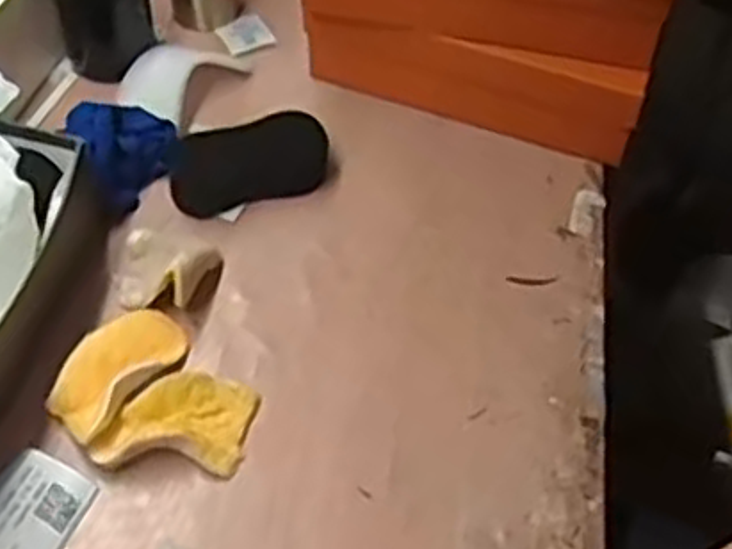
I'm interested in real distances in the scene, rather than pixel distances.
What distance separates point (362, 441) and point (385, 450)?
0.02m

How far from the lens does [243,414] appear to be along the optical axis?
740mm

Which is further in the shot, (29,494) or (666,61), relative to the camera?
(666,61)

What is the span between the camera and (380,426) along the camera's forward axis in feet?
2.46

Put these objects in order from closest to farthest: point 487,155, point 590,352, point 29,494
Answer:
1. point 29,494
2. point 590,352
3. point 487,155

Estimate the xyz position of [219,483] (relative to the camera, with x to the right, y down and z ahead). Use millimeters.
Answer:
(-95, 134, 717)

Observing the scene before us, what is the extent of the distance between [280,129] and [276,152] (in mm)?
20

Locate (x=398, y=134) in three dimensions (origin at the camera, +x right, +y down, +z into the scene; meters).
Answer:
(0.027, -0.118, 0.883)

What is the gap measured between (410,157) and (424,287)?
122mm

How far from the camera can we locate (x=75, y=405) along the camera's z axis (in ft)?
2.38

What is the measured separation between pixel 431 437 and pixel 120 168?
0.32 metres

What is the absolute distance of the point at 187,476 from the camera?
2.375 ft

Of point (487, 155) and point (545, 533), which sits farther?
point (487, 155)

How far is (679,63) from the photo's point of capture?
1.10 meters

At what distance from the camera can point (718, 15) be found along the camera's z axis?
3.474ft

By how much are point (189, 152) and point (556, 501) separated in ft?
1.27

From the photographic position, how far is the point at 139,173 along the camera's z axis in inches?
32.98

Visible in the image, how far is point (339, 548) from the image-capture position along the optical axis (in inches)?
27.17

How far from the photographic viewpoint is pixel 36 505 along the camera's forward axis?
68.9cm

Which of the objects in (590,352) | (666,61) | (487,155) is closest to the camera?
(590,352)

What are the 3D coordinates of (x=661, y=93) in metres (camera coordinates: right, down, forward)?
(0.319, -0.195, 1.124)

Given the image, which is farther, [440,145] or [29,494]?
[440,145]

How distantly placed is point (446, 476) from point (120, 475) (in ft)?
0.70
